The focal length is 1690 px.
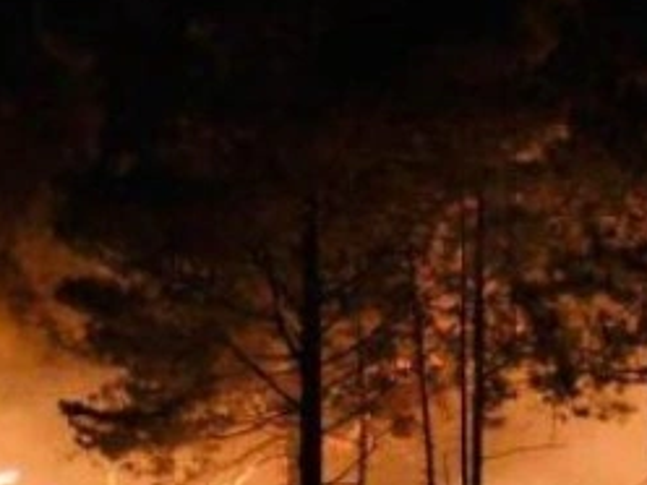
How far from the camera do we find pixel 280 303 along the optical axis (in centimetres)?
1831

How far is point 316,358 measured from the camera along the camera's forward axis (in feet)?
54.8

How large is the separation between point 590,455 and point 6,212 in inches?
441

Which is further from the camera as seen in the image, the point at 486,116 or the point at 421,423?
the point at 421,423

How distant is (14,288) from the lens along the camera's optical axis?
27.2 m

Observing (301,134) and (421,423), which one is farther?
(421,423)

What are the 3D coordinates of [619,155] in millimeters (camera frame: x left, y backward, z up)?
(-3090, -17529, 917)

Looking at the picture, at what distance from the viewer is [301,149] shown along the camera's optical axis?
16.1m

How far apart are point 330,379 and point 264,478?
10.7 m

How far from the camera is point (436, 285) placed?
19.4 meters

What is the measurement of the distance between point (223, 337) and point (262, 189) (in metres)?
2.06

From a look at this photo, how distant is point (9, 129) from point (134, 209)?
1207 centimetres

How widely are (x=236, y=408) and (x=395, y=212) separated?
407cm

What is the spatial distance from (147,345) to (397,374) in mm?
3844

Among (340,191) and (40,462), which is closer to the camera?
(340,191)

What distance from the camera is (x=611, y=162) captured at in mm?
17811

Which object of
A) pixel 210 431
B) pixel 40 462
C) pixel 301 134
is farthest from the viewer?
pixel 40 462

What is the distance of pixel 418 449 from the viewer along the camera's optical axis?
33016 millimetres

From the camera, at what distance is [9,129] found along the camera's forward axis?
28054 millimetres

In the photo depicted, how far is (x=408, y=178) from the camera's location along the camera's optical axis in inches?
663

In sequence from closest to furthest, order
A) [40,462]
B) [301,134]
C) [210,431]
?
[301,134] → [210,431] → [40,462]

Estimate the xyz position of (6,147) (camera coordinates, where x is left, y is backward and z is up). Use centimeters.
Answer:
(508, -2782, 152)

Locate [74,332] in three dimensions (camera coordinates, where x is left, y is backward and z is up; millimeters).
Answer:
(3801, -26237, -1387)
